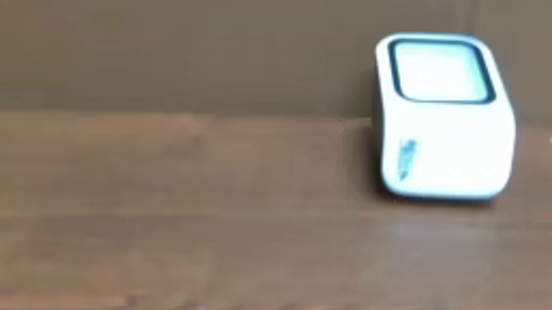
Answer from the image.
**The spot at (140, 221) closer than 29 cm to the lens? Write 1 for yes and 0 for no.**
0

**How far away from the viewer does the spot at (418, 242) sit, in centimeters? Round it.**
47

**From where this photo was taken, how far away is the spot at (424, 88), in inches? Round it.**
20

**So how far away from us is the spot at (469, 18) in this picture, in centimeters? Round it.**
61

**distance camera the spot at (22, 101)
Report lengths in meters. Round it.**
0.66

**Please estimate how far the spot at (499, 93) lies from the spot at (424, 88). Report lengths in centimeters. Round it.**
5

